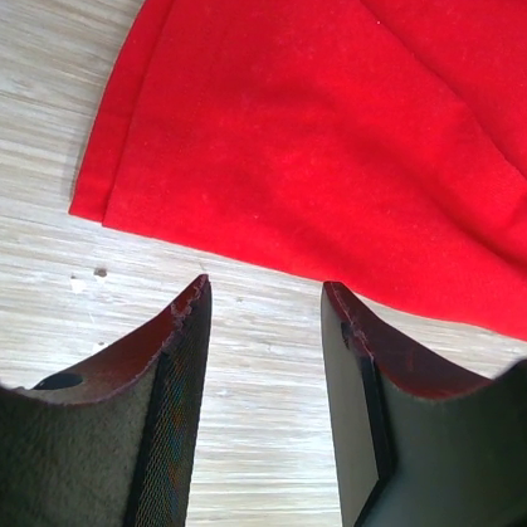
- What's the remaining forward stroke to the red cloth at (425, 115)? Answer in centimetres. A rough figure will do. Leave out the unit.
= 9
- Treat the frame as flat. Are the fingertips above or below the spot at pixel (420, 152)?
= below
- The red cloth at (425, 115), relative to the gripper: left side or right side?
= right
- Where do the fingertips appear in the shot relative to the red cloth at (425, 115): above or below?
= below
